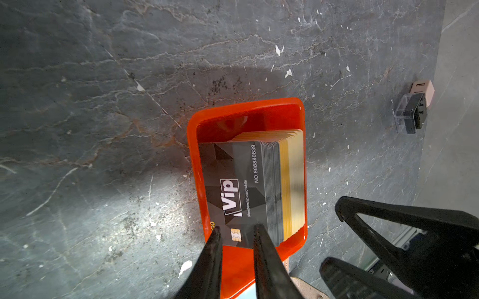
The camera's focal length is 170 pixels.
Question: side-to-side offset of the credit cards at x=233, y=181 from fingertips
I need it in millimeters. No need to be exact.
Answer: Left by 3 millimetres

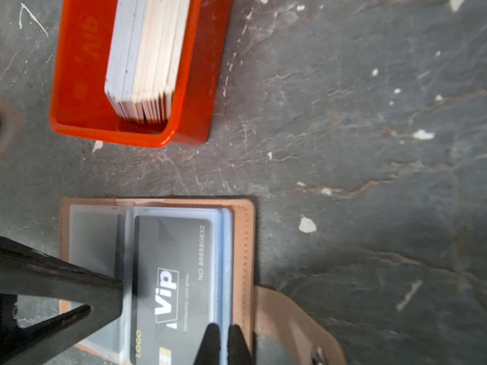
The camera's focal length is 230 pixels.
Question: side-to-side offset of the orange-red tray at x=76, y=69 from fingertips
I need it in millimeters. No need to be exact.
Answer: Left by 87 millimetres

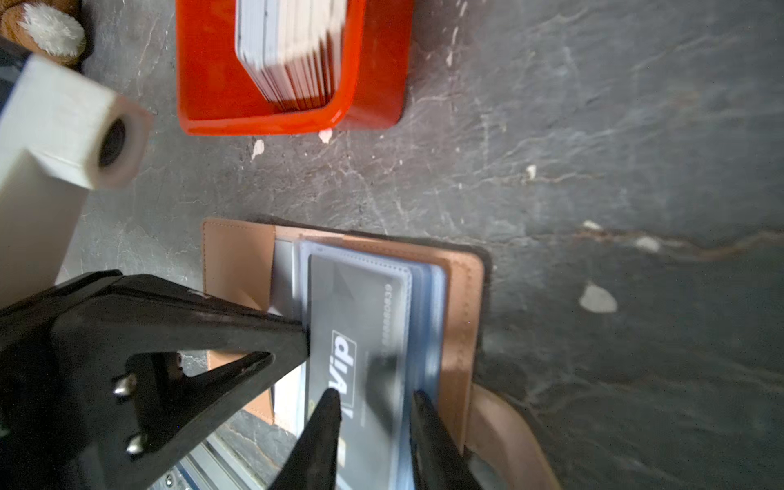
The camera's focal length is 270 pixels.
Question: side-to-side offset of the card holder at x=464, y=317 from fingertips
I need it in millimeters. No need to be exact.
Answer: Right by 31 millimetres

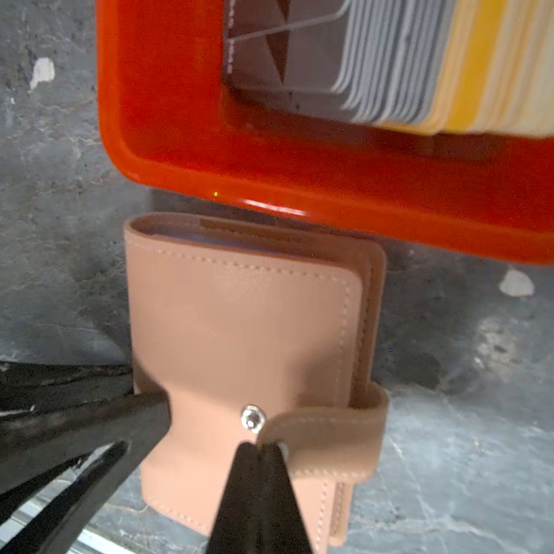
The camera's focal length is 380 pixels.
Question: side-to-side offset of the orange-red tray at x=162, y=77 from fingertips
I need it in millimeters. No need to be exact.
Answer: Left by 21 millimetres

